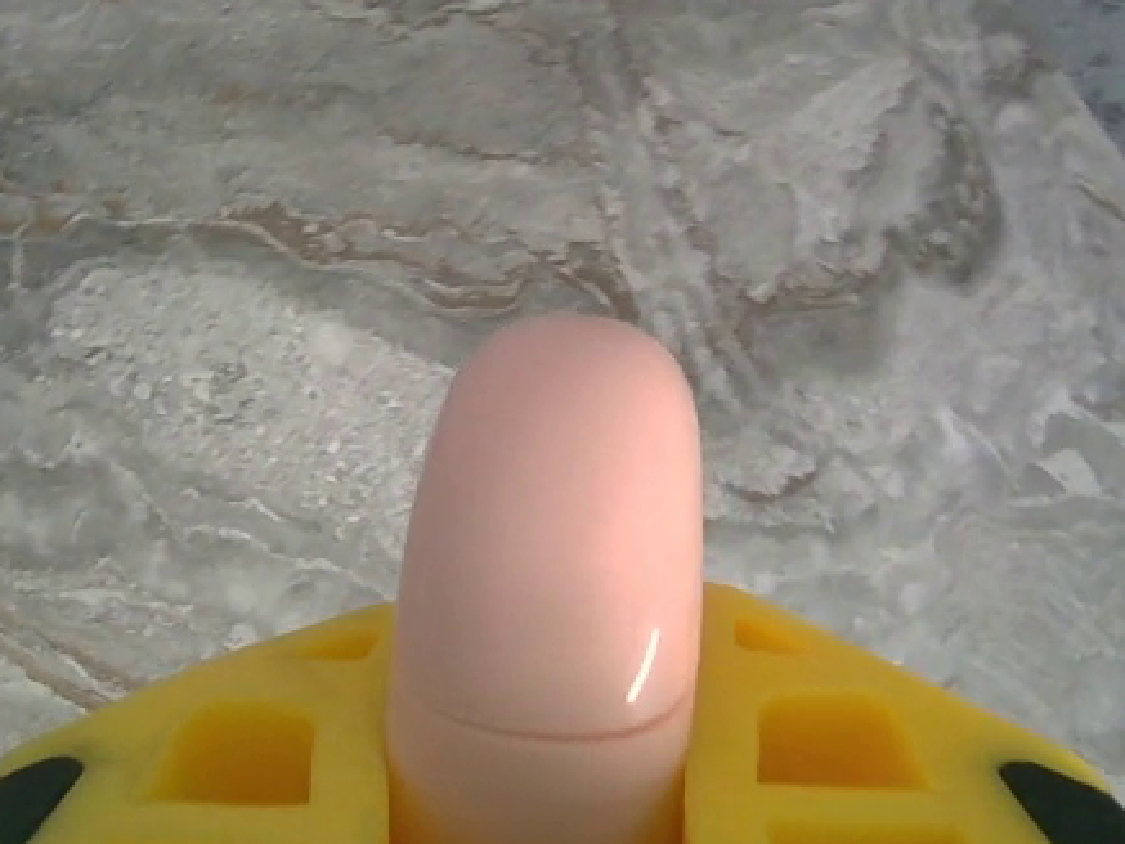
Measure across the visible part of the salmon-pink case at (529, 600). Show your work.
Real size ≈ 2.0 cm
Opposite edges: (399, 590), (702, 615)
Size in pixels = √((702 - 399)² + (615 - 590)²) = 304 px
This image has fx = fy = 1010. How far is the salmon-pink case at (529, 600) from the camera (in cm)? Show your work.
Distance = focal length · real size / size in pixels = 1010 · 2.0 / 304 = 6.6 cm
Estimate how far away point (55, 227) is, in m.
0.231
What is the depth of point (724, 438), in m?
0.308
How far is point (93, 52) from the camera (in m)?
0.256
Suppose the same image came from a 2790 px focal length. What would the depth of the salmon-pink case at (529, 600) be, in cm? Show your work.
Distance = focal length · real size / size in pixels = 2790 · 2.0 / 304 = 18.4 cm
